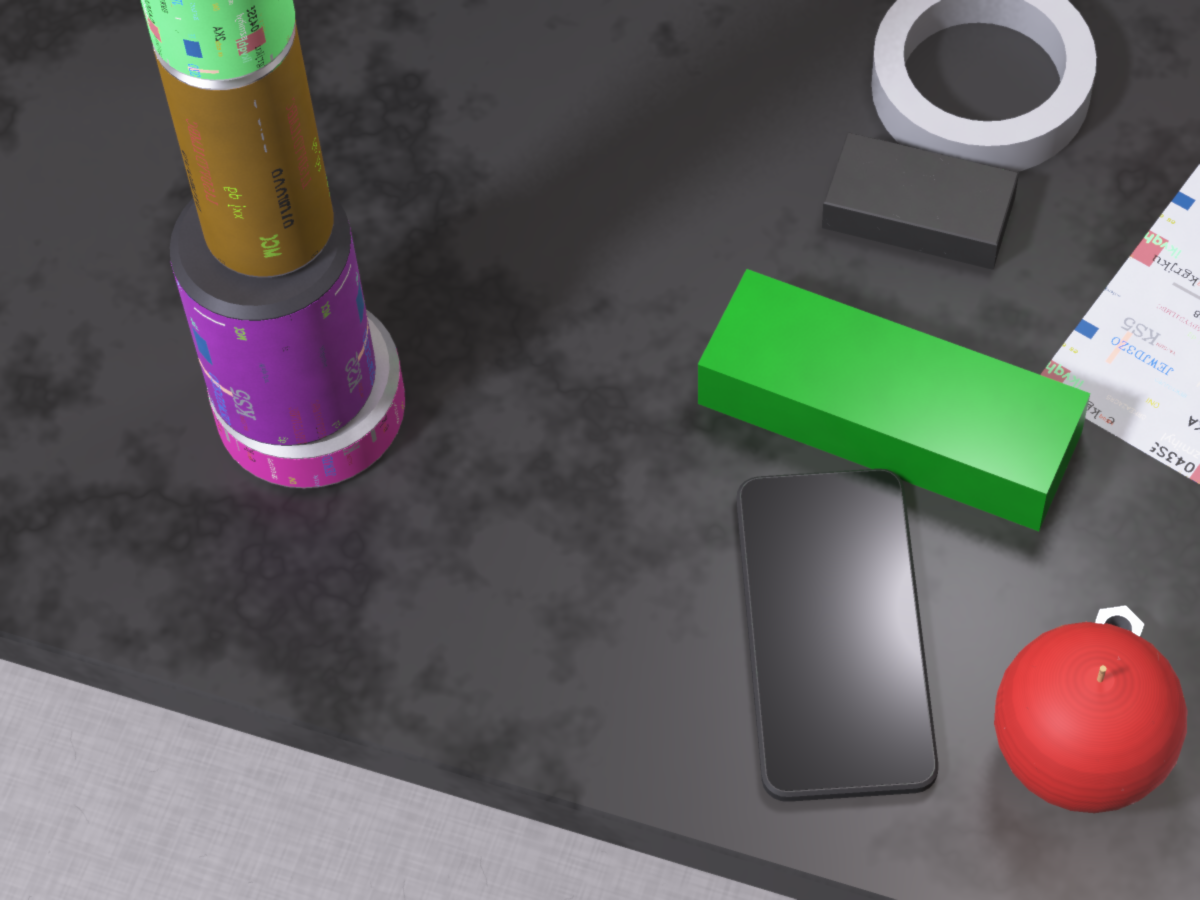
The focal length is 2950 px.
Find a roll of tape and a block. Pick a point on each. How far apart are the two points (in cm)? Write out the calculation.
Roll of tape: at (984, 137), depth ≈ 135.7 cm
Block: at (892, 398), depth ≈ 127.8 cm
Difference across the image ≈ 13.1 cm
Depth difference = 135.7 - 127.8 = 7.9 cm
Distance = √(difference across the image² + depth difference²) = √(13.1² + 7.9²) = 15.3 cm
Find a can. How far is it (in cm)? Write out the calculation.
Location: (278, 337)
Opposite edges: (191, 332), (363, 299)
Span in the image = √((363 - 191)² + (332 - 299)²) = 175 px
Actual span ≈ 7.2 cm
Depth = focal length · actual span / span in the image = 2950 · 7.2 / 175 = 121.4 cm
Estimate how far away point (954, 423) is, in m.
1.27
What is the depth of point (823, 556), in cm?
127.0
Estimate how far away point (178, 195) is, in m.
1.39
